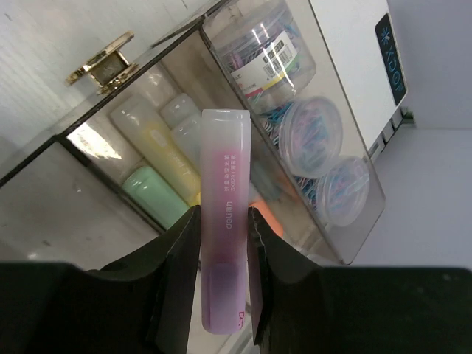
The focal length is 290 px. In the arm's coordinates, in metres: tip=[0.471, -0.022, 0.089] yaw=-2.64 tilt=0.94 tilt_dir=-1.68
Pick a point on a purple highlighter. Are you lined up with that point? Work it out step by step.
Purple highlighter: at (225, 244)
Spot straight below the gripper: (224, 213)
Offset right in the picture ≈ -0.005 m
Offset up in the picture ≈ -0.012 m
Picture right, in the arm's axes = (cos(yaw), sin(yaw)) = (cos(-2.64), sin(-2.64)) = (-0.877, -0.481)
Picture up, in the arm's axes = (-sin(yaw), cos(yaw)) = (0.481, -0.877)
Move = offset right * picture right + offset up * picture up = -0.005 * (-0.877, -0.481) + (-0.012) * (0.481, -0.877) = (-0.001, 0.013) m
Goal = tip + move = (0.471, -0.022) + (-0.001, 0.013) = (0.470, -0.009) m
Length of the move = sqrt((-0.001)^2 + 0.013^2) = 0.013 m
Lined up (within 0.02 m)? 0.013 < 0.02, so yes
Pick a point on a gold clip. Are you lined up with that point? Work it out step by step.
Gold clip: at (104, 66)
Spot straight below the gripper: (224, 213)
Offset right in the picture ≈ -0.046 m
Offset up in the picture ≈ 0.072 m
Picture right, in the arm's axes = (cos(yaw), sin(yaw)) = (cos(-2.64), sin(-2.64)) = (-0.877, -0.481)
Picture up, in the arm's axes = (-sin(yaw), cos(yaw)) = (0.481, -0.877)
Move = offset right * picture right + offset up * picture up = -0.046 * (-0.877, -0.481) + 0.072 * (0.481, -0.877) = (0.075, -0.041) m
Goal = tip + move = (0.471, -0.022) + (0.075, -0.041) = (0.546, -0.063) m
Length of the move = sqrt(0.075^2 + (-0.041)^2) = 0.085 m
Lined up (within 0.02 m)? 0.085 >= 0.02, so no
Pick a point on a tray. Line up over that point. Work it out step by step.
Tray: at (356, 223)
Spot straight below the gripper: (224, 213)
Offset right in the picture ≈ 0.152 m
Offset up in the picture ≈ -0.037 m
Picture right, in the arm's axes = (cos(yaw), sin(yaw)) = (cos(-2.64), sin(-2.64)) = (-0.877, -0.481)
Picture up, in the arm's axes = (-sin(yaw), cos(yaw)) = (0.481, -0.877)
Move = offset right * picture right + offset up * picture up = 0.152 * (-0.877, -0.481) + (-0.037) * (0.481, -0.877) = (-0.151, -0.041) m
Goal = tip + move = (0.471, -0.022) + (-0.151, -0.041) = (0.320, -0.063) m
Length of the move = sqrt((-0.151)^2 + (-0.041)^2) = 0.156 m
Lined up to begin with (within 0.02 m)? 0.156 >= 0.02, so no
